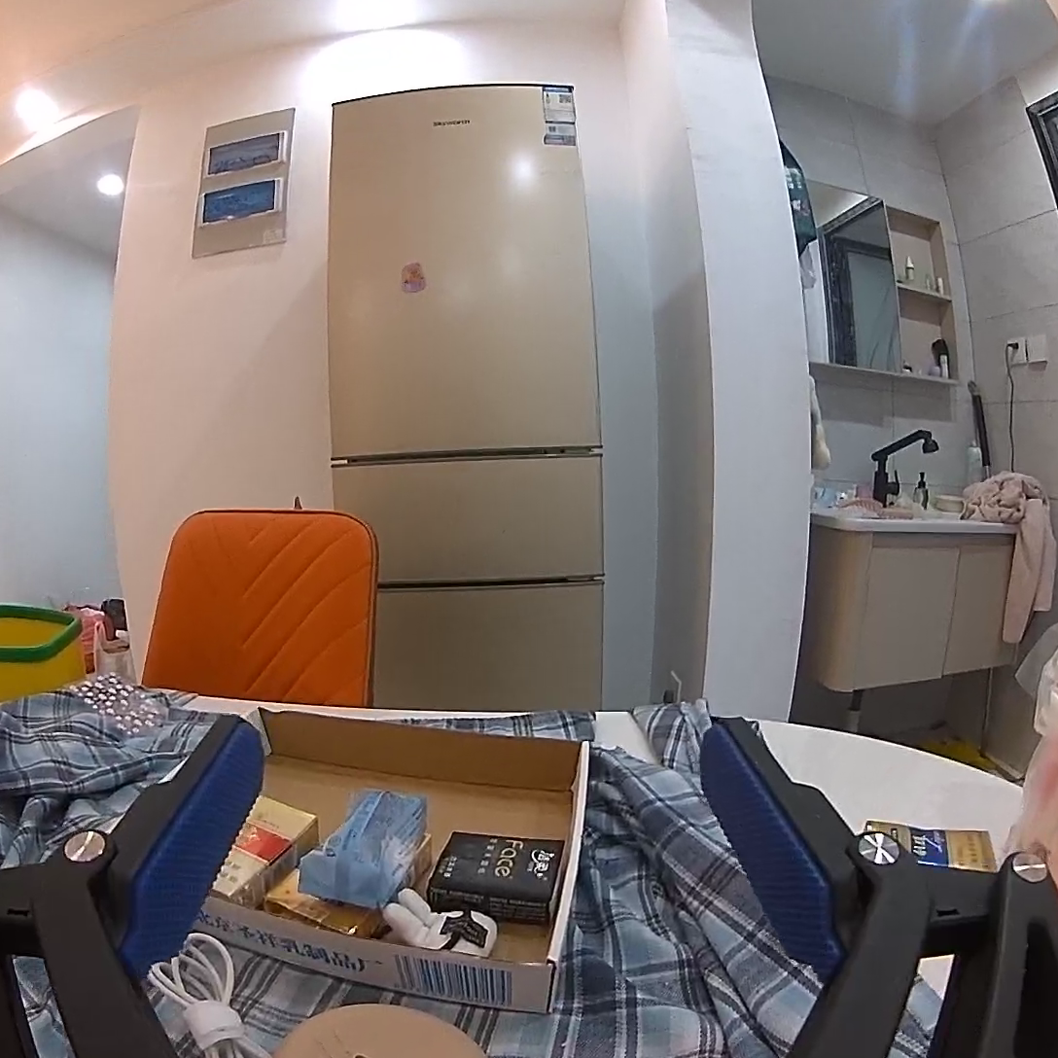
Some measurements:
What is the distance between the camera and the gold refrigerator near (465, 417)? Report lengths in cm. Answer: 109.2 cm.
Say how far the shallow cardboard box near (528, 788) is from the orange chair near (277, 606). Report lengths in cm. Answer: Around 36.6 cm, point to point.
